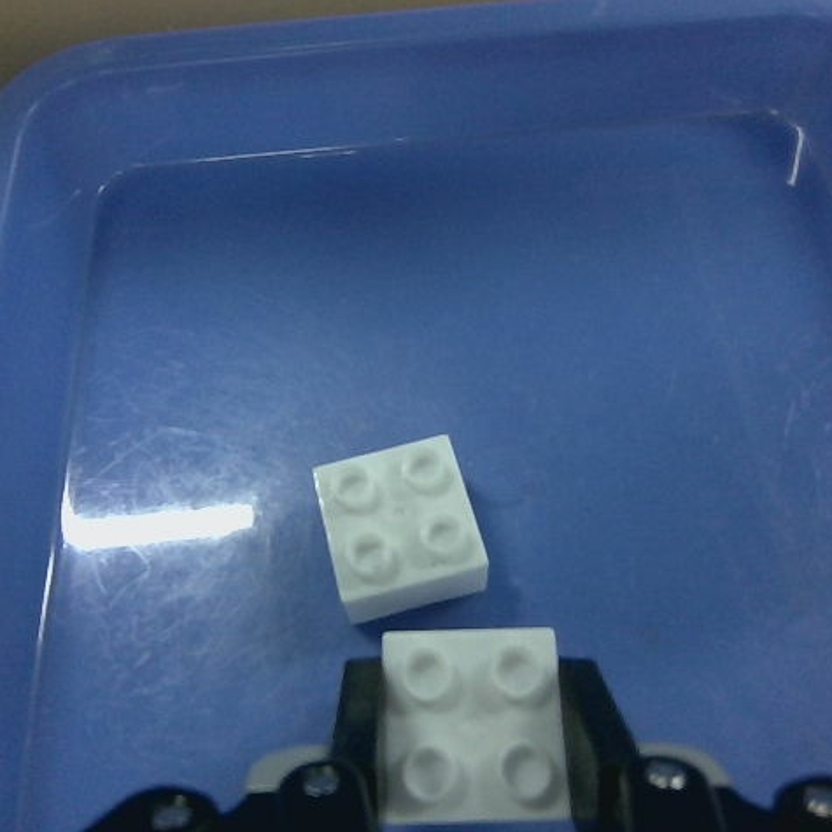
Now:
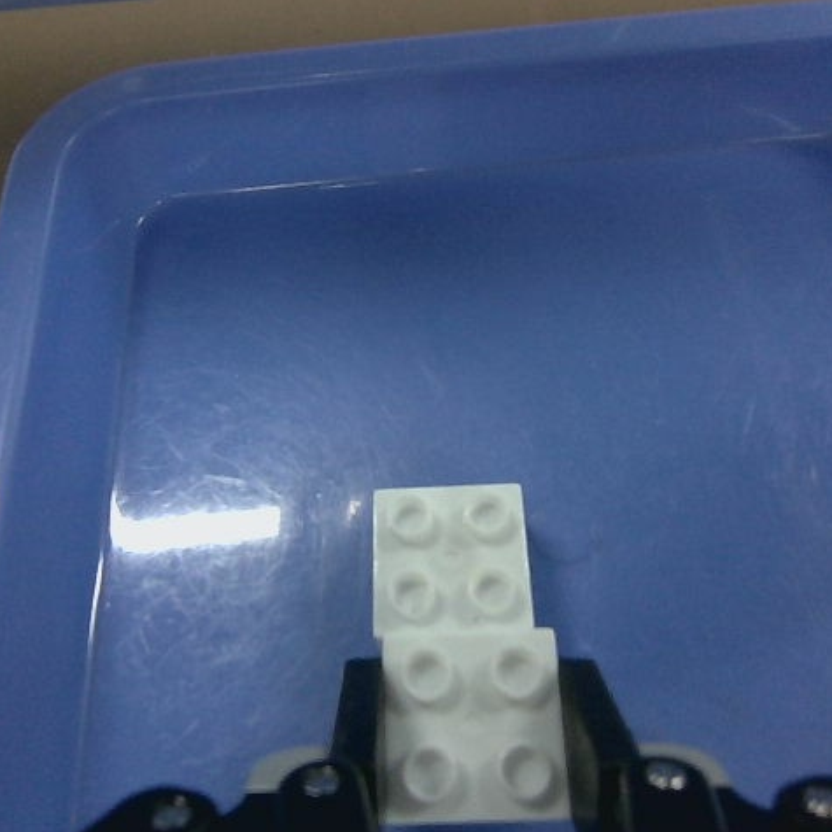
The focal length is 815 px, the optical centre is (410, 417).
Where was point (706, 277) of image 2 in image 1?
[645, 246]
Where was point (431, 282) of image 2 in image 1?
[383, 250]
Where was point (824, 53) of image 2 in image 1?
[758, 32]
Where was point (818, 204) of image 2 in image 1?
[753, 177]
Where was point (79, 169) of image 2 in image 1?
[40, 138]
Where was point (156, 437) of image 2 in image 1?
[116, 397]
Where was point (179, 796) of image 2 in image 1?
on the gripper
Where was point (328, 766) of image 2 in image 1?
on the gripper
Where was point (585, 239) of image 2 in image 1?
[531, 209]
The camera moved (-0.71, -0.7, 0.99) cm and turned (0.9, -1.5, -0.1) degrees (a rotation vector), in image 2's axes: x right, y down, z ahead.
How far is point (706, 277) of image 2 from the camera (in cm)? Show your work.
In image 1: (645, 246)
Lens distortion: small
Corrected for the turn = (645, 246) rotated by (-0.9, 1.5, 0.1) degrees = (668, 258)
Shift in x = 668 - 706 = -38 px
Pixels from centre = 668 - 410 = 258 px
Depth = (focal length × move right - pixels from centre × move ahead) / shift = (815 × (-0.71) - 258 × 0.99) / (-38) = (-578.65 - 255.42) / (-38) = -834.07 / (-38) = 21.9 cm
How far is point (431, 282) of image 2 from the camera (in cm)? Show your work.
In image 1: (383, 250)
Lens distortion: small
Corrected for the turn = (383, 250) rotated by (-0.9, 1.5, 0.1) degrees = (405, 263)
Shift in x = 405 - 431 = -26 px
Pixels from centre = 405 - 410 = -5 px
Depth = (focal length × move right - pixels from centre × move ahead) / shift = (815 × (-0.71) - (-5) × 0.99) / (-26) = (-578.65 - (-4.95)) / (-26) = -573.7 / (-26) = 22.1 cm
